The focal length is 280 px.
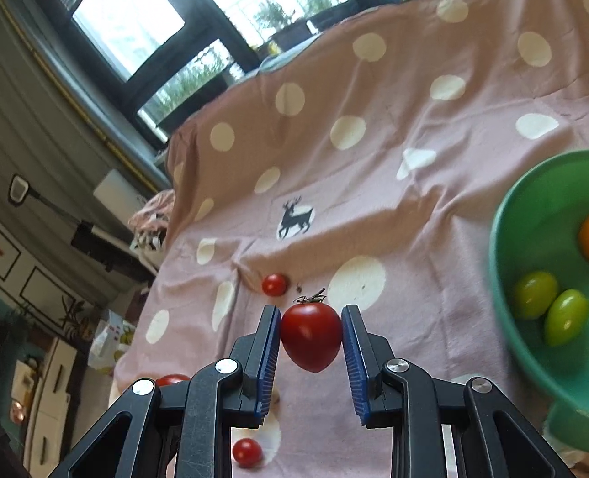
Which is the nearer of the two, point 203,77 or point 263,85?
point 263,85

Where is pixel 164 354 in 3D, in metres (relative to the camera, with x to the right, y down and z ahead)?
(-0.212, 0.184, 0.395)

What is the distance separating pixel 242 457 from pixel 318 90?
23.18 inches

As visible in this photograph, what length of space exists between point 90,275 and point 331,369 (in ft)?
7.158

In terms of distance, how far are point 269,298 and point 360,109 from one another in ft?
1.174

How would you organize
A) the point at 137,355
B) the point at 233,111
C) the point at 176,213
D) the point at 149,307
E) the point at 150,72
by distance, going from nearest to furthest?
the point at 137,355 → the point at 149,307 → the point at 233,111 → the point at 176,213 → the point at 150,72

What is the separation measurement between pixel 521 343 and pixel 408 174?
9.43 inches

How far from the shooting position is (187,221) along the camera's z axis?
69.3 cm

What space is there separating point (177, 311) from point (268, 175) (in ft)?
1.072

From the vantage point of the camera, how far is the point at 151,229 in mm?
737

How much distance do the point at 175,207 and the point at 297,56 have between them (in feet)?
1.551

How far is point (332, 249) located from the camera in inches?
12.68

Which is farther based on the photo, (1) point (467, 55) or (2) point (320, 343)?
(1) point (467, 55)

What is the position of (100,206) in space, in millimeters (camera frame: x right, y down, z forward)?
(-1061, -179, 1264)

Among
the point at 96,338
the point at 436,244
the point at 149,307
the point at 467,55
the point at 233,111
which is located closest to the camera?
the point at 436,244

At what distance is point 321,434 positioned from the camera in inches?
7.78

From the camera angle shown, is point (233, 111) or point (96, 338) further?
point (96, 338)

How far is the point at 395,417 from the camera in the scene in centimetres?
6.0

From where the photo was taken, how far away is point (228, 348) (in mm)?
304

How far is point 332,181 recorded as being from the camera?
43.4cm

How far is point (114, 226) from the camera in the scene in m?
1.320

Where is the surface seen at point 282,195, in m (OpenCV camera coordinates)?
(-0.021, -0.077, 0.497)

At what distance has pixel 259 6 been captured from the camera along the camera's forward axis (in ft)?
2.982
